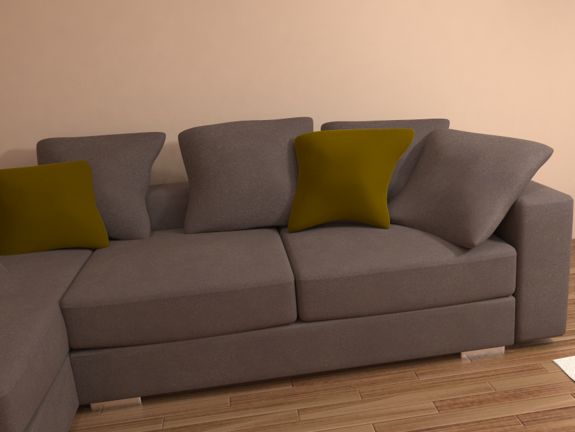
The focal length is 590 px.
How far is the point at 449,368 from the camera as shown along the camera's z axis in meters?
2.72

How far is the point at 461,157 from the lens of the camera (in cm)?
285

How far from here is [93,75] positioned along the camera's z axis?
363cm

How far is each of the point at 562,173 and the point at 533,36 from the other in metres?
0.97

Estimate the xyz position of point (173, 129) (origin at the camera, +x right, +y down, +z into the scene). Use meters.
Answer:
(-0.72, -0.55, 3.77)

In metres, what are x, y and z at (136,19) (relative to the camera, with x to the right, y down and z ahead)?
(-0.90, -1.17, 3.58)

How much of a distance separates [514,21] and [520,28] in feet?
0.20

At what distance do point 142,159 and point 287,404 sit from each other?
1613mm

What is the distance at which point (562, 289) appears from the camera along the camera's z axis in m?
2.72

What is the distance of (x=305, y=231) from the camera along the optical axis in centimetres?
311

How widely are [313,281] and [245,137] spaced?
41.6 inches

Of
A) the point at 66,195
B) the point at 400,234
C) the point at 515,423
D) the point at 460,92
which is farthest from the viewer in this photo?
the point at 460,92

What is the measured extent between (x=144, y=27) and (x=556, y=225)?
2568 millimetres

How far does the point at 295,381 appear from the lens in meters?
2.73

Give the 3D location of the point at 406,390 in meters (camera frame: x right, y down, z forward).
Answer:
(0.53, 0.77, 2.58)

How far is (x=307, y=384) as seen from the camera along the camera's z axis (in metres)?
2.70

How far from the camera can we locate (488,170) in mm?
2713

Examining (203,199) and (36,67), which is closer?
(203,199)

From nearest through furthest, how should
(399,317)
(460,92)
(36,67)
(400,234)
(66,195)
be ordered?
(399,317)
(400,234)
(66,195)
(36,67)
(460,92)

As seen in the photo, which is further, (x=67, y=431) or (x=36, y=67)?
(x=36, y=67)

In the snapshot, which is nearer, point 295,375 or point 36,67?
point 295,375

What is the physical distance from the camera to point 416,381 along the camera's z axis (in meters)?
2.64

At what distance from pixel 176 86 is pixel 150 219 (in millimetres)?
870
